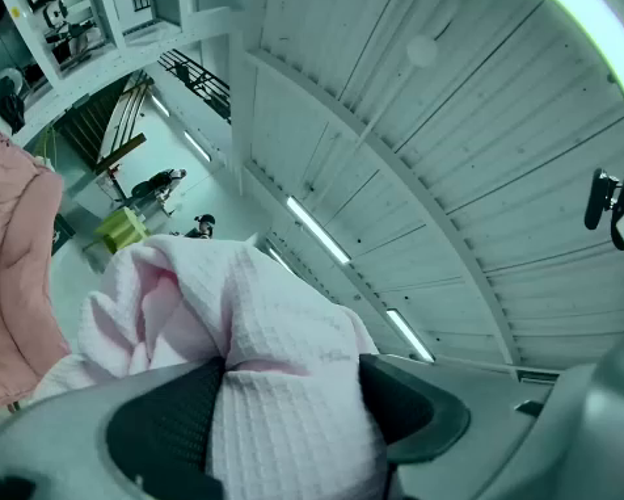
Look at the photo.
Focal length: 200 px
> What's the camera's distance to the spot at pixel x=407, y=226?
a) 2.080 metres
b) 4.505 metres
a) 2.080 metres
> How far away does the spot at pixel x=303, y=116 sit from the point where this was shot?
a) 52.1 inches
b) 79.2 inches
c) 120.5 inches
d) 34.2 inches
b) 79.2 inches
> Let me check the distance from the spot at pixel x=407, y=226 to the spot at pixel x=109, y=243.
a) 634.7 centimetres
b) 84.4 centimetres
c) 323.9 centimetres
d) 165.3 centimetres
c) 323.9 centimetres
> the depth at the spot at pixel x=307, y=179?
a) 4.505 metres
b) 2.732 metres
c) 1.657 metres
b) 2.732 metres
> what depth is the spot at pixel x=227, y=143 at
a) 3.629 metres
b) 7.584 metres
a) 3.629 metres
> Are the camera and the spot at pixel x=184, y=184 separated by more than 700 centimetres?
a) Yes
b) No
b) No
